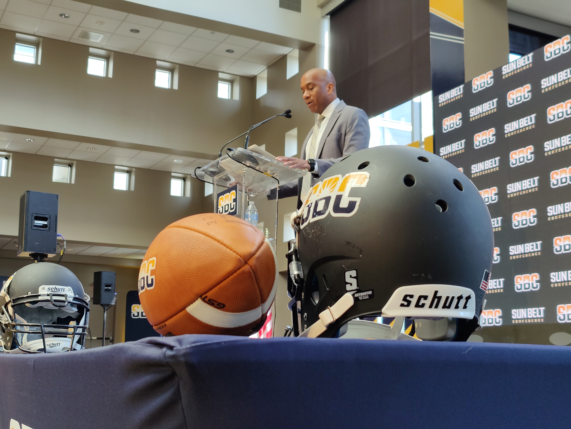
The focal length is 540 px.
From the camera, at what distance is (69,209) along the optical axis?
11.3 m

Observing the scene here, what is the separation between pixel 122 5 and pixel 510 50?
5.47 metres

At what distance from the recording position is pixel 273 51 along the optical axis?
32.7ft

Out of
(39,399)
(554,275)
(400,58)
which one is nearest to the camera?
(39,399)

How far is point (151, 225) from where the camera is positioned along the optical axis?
12.2 metres

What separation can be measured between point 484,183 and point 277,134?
19.1 feet

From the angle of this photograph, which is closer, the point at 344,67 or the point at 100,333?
the point at 344,67

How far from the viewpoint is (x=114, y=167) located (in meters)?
12.2

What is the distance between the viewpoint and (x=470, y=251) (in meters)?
1.06

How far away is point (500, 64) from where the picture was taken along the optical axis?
645cm

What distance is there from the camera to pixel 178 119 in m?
10.7

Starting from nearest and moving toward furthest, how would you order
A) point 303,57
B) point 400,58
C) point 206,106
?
point 400,58 < point 303,57 < point 206,106

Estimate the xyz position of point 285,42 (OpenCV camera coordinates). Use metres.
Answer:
(0.00, -2.81, 8.79)

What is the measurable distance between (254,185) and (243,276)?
1687 mm

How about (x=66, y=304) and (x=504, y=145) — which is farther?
(x=504, y=145)

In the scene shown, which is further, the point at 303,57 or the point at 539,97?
the point at 303,57

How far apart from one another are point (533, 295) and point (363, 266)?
3355 mm

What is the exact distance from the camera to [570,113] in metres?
3.86

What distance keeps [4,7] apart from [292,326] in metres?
9.42

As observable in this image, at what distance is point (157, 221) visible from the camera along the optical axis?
40.3 feet

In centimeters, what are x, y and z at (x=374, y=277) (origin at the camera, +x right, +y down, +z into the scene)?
(17, 12, 103)

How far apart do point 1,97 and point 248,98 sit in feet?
15.3

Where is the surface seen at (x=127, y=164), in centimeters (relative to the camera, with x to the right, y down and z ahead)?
(-357, -113, 1217)
